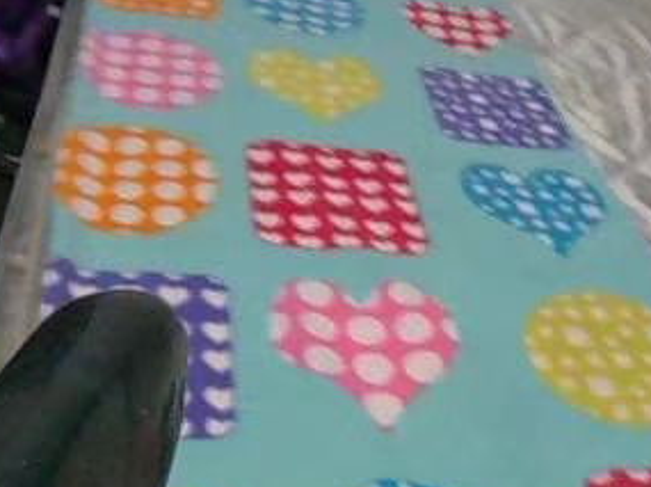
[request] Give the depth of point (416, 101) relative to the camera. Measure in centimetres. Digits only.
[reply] 87.0
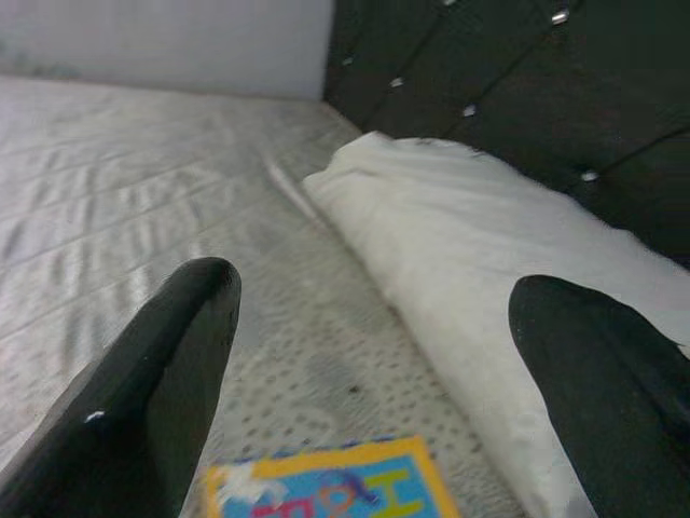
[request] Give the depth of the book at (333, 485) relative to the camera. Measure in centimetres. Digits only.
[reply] 34.2
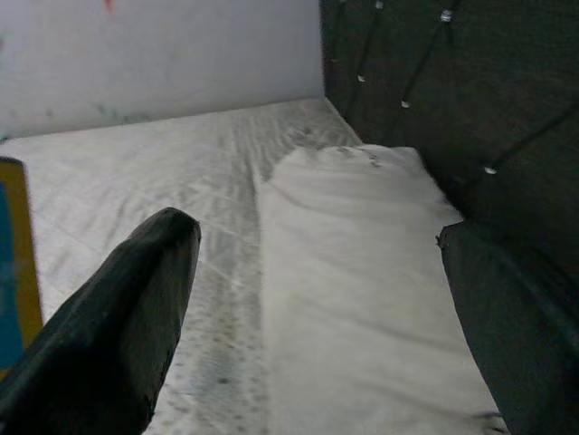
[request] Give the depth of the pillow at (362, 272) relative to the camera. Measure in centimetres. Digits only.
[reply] 41.6
